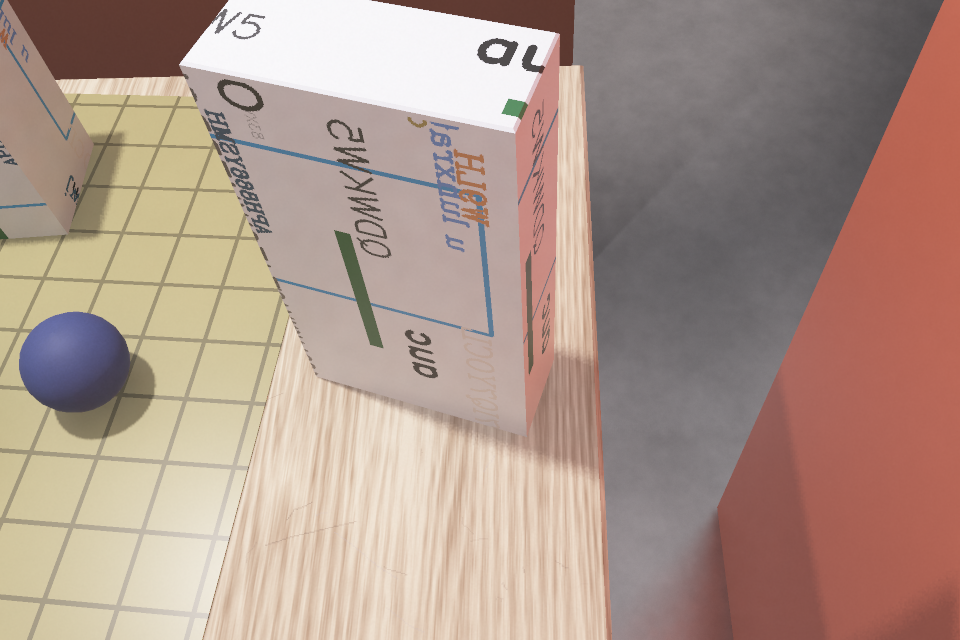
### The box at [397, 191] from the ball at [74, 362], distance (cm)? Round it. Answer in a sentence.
The estimated distance from the ball at [74, 362] to the box at [397, 191] is 17 cm.

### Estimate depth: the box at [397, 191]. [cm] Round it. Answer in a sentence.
The distance between the lens and the box at [397, 191] is 23 cm.

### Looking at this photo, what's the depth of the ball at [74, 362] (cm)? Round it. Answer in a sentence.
Along the camera's viewing axis, the ball at [74, 362] is 32 cm out.

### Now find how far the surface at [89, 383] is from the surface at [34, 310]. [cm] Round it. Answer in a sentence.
The Euclidean distance from the surface at [34, 310] to the surface at [89, 383] measures 8 cm.

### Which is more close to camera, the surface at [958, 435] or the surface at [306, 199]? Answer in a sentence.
Measured from the camera, the closer of the surface at [958, 435] and the surface at [306, 199] is the surface at [306, 199].

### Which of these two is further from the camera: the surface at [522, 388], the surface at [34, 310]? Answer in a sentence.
Of the surface at [522, 388] and the surface at [34, 310], the more distant from the viewpoint is the surface at [34, 310].

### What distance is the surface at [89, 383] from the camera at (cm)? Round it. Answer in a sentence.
The surface at [89, 383] has a depth from the camera of 33 cm.

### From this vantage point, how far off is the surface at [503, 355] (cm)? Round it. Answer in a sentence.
The image puts the surface at [503, 355] at a depth of 29 cm.

